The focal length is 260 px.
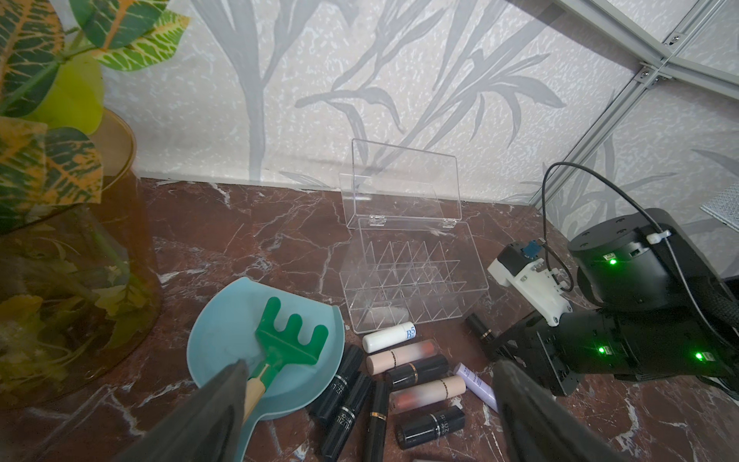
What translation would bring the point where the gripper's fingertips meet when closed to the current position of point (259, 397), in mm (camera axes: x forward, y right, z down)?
(122, -91, 81)

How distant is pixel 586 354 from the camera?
0.248m

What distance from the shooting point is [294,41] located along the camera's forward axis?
0.366 meters

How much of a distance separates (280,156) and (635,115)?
83.4cm

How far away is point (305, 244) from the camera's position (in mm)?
390

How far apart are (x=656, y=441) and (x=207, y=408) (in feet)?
1.846

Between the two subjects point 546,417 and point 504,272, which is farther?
point 504,272

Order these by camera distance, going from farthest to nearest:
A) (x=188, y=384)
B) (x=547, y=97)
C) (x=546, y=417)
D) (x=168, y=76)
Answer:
1. (x=547, y=97)
2. (x=168, y=76)
3. (x=188, y=384)
4. (x=546, y=417)

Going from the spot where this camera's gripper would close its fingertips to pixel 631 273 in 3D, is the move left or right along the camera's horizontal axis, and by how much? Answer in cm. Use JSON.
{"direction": "right", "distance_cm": 21.1}

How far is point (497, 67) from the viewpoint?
494 millimetres

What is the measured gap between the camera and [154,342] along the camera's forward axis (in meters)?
0.247

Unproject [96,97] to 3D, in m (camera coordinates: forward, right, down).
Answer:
(0.191, -0.201, -0.092)

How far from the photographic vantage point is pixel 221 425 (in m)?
0.082

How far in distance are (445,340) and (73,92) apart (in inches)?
16.62

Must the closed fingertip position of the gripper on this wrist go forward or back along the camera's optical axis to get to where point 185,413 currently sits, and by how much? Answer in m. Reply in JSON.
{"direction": "back", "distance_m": 0.026}

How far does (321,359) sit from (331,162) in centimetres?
34.7

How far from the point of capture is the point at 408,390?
27.8 centimetres

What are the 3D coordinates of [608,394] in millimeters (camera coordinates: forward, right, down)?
(380, 354, 226)

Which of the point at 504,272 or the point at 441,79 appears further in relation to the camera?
the point at 441,79

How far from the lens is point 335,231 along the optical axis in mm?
430

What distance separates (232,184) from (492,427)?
48.0 cm

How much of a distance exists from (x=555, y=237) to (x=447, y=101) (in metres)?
0.457

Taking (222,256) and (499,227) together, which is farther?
(499,227)

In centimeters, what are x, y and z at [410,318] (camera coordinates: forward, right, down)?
(35.1, 5.8, 11.3)

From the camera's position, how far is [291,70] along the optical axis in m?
0.388

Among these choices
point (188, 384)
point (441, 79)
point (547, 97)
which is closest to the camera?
point (188, 384)

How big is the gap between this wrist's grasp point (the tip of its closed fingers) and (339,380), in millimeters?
188
